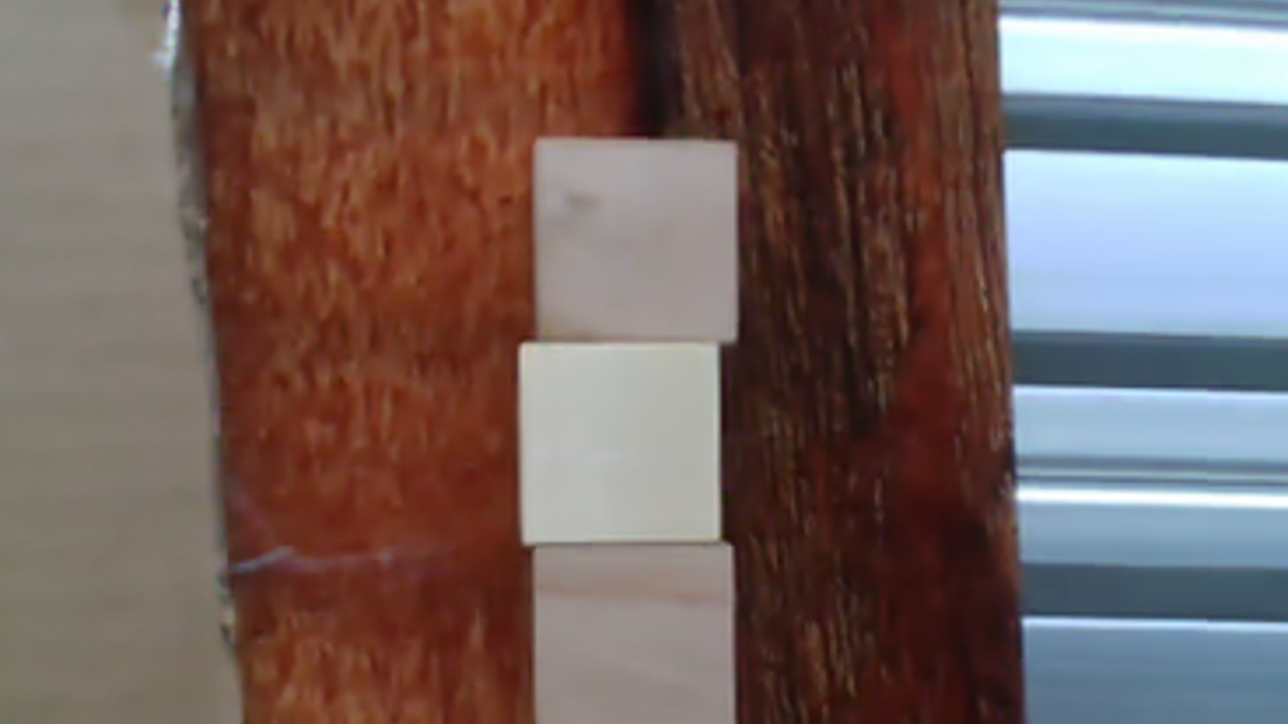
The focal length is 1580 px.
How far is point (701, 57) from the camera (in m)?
0.260
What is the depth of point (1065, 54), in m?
0.267
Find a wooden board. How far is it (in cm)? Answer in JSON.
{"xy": [824, 33], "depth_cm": 26.1}
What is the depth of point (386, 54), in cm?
25.5
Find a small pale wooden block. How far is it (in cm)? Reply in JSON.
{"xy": [635, 197], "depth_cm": 23.1}
